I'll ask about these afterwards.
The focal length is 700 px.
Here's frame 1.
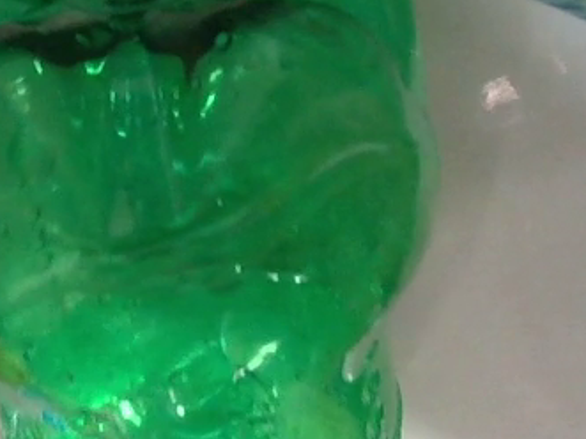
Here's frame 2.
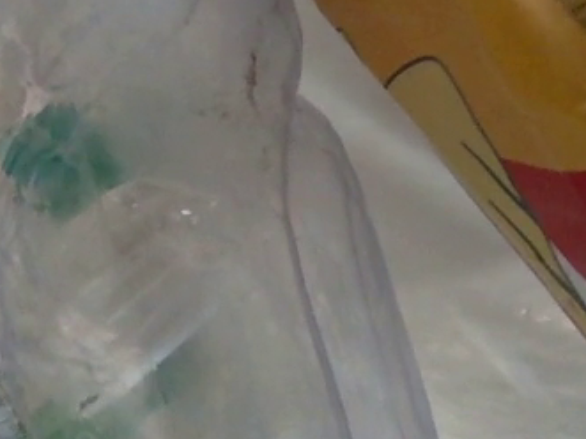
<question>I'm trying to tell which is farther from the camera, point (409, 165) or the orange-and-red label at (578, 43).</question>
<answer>Point (409, 165).</answer>
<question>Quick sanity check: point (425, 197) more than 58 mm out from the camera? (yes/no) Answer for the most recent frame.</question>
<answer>Yes.</answer>
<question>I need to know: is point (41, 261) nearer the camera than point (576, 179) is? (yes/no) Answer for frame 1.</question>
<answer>Yes.</answer>
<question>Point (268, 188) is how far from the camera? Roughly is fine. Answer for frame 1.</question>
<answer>Estimated at 79 mm.</answer>
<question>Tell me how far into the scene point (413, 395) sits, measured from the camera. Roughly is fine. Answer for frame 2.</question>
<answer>142 mm or so.</answer>
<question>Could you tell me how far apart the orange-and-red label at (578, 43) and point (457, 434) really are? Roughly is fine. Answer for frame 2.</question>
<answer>~103 mm</answer>
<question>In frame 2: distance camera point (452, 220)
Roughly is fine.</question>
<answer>Maybe 131 mm.</answer>
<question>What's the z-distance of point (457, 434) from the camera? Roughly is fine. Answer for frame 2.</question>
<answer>About 146 mm.</answer>
